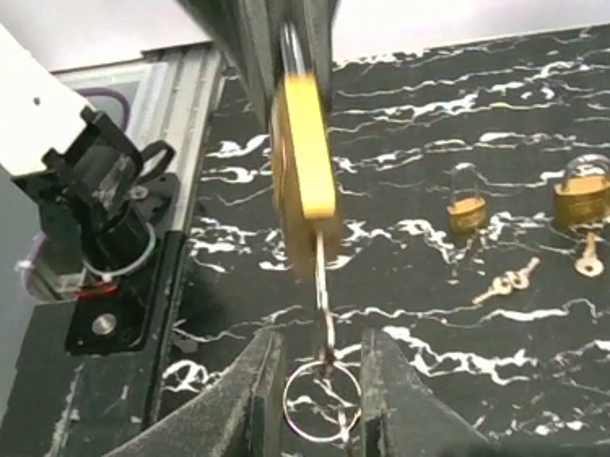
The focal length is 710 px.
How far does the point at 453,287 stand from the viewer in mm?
551

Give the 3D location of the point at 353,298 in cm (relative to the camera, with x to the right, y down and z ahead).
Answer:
(4.0, 5.7, 56.6)

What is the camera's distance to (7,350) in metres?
0.617

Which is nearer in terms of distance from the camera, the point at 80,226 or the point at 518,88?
the point at 80,226

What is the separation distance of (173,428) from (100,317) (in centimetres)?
54.4

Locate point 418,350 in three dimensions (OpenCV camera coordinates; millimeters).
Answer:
(86, 92, 522)

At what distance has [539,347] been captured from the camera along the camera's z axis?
49.9cm

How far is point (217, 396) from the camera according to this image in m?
0.103

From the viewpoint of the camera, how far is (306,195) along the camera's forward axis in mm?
140

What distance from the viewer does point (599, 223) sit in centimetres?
55.5

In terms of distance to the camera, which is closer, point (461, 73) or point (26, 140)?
point (26, 140)

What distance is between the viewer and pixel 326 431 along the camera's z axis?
0.497 m

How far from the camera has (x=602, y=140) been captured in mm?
614

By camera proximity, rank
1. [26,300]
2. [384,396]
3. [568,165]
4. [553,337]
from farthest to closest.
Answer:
[26,300] → [568,165] → [553,337] → [384,396]

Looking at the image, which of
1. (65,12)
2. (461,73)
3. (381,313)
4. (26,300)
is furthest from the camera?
(65,12)

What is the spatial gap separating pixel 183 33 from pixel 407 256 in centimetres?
41.8

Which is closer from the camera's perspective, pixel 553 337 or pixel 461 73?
pixel 553 337

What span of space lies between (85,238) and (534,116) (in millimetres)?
414

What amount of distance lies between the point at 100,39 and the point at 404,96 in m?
0.373

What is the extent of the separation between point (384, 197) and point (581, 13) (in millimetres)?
319

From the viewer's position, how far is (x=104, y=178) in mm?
555

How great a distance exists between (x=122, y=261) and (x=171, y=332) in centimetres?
7.9

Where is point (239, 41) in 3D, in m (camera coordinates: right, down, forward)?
(-0.016, -0.049, 0.188)
